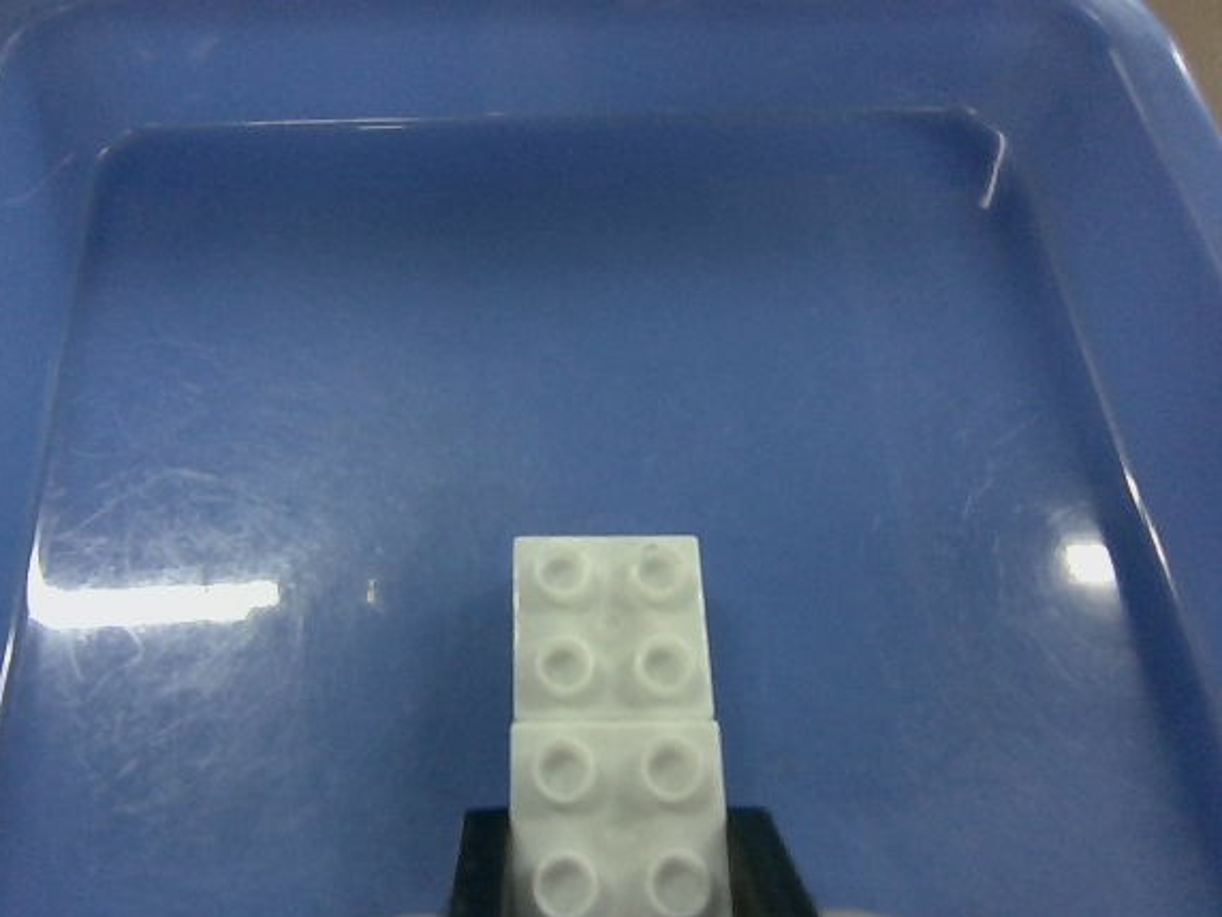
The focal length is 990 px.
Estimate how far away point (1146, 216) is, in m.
0.20
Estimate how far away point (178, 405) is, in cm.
20.2
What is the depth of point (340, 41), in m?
0.22
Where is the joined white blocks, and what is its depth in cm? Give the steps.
Position in the image: (614, 642)
Opposite edges: (510, 744), (720, 740)
Apparent size = sqrt((720 - 510)^2 + (744 - 740)^2) = 210 px
Actual size: about 3.1 cm
Depth = focal length * actual size / apparent size = 990 * 3.1 / 210 = 14.6 cm
